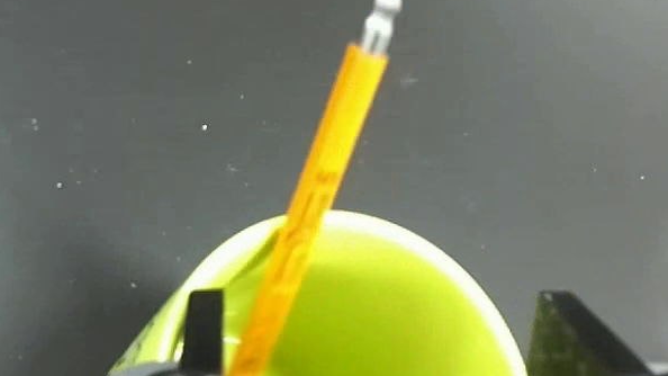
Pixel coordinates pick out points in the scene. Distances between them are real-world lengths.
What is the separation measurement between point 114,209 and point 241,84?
2.86 inches

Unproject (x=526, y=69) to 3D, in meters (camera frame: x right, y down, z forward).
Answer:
(0.083, -0.051, 0.377)

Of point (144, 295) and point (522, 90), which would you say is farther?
point (522, 90)

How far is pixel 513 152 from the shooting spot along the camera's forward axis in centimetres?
35.3

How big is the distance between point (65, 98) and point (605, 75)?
0.247m

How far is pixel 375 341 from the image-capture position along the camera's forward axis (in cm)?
21.5

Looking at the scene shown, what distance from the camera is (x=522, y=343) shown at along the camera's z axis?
31.6cm

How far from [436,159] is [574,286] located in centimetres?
7.4

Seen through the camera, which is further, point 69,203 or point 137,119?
point 137,119

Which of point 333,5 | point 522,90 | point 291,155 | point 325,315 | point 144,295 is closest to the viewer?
point 325,315

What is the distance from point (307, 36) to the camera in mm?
331

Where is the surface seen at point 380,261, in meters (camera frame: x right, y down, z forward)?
(0.010, 0.017, 0.192)

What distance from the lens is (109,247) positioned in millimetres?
259

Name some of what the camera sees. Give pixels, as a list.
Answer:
- orange pen (310,196)

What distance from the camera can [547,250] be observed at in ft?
1.114

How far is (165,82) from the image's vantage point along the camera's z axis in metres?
0.293

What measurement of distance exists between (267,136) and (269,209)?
0.029 meters

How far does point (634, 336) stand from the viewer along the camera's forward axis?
34.2 cm
